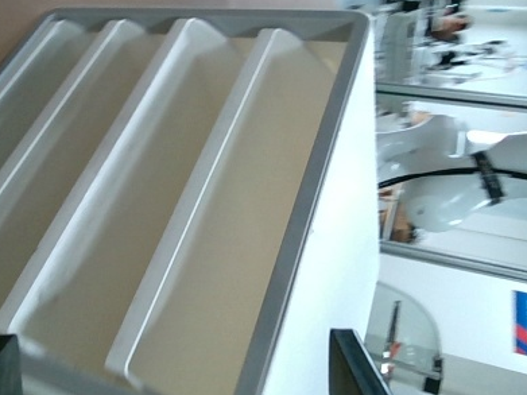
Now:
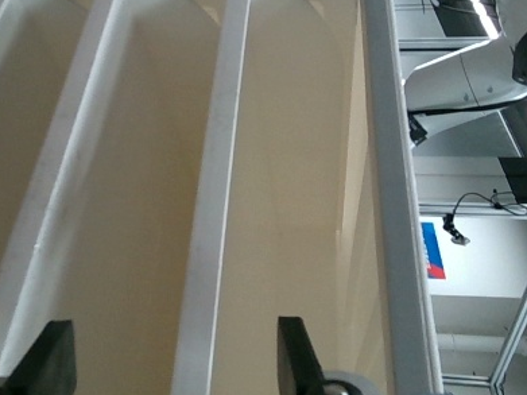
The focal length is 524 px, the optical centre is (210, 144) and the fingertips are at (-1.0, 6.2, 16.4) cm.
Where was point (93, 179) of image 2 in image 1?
[137, 164]
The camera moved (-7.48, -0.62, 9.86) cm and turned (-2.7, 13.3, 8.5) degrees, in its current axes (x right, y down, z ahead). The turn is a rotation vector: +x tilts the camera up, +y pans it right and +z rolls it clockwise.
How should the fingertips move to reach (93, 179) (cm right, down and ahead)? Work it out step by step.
In image 1: (137, 164)
Lens distortion: small
Corrected for the turn = (137, 164) rotated by (2.7, -13.3, -8.5) degrees = (9, 160)
Parallax in x = 9 - 93 = -84 px
Pixels from centre = 9 - 210 = -201 px
Depth = (focal length · move right - pixels from centre · move ahead) / parallax = (524 · (-7.48) - (-201) · 9.86) / (-84) = (-3919.52 - (-1981.86)) / (-84) = -1937.66 / (-84) = 23.1 cm
Right of the camera = (x - centre x) · depth / focal length = (93 - 210) · 23.1 / 524 = -5.2 cm
Down from the camera = (y - centre y) · depth / focal length = (179 - 144) · 23.1 / 524 = 1.5 cm
From the fingertips = (right, down, depth) - fingertips = (-5.2, 1.5, 23.1) - (-1.0, 6.2, 16.4) = (-4.2, -4.7, 6.7) cm
Between the fingers? no
